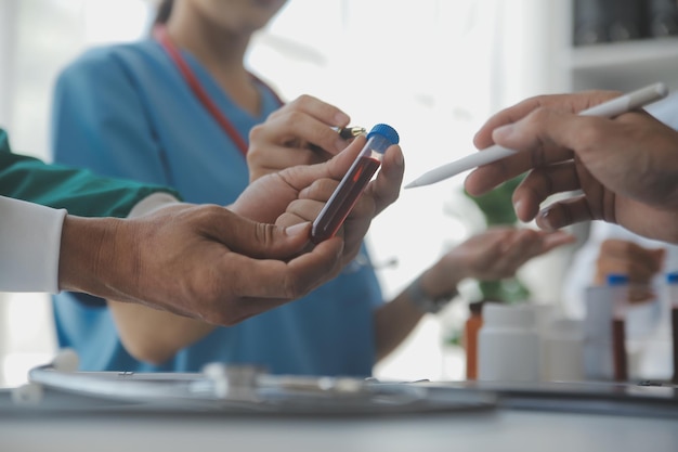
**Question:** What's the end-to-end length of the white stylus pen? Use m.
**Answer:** 0.160 meters.

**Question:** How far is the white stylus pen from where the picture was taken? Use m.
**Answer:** 0.743 meters.

